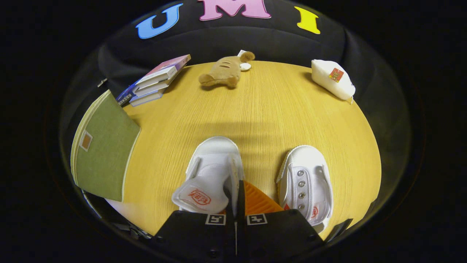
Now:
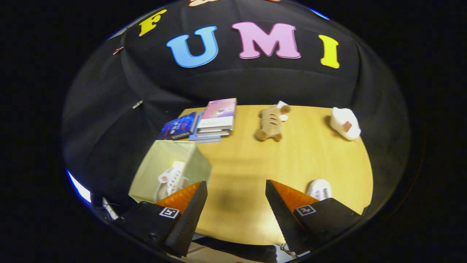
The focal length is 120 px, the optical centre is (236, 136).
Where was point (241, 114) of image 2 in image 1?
[194, 71]
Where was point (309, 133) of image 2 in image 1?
[281, 82]
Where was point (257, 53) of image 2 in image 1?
[219, 14]
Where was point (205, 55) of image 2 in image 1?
[166, 25]
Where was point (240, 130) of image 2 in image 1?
[186, 84]
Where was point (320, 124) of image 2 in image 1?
[299, 79]
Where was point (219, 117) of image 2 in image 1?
[161, 70]
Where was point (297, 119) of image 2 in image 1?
[265, 70]
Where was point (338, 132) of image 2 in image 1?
[324, 87]
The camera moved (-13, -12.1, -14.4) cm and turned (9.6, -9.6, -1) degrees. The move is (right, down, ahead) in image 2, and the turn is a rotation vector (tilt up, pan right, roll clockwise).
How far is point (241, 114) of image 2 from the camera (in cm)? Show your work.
In image 1: (194, 71)
Lens distortion: too large to triangulate
Depth ≈ 65.9 cm
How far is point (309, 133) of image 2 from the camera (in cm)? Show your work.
In image 1: (281, 82)
Lens distortion: too large to triangulate
Depth ≈ 47.3 cm
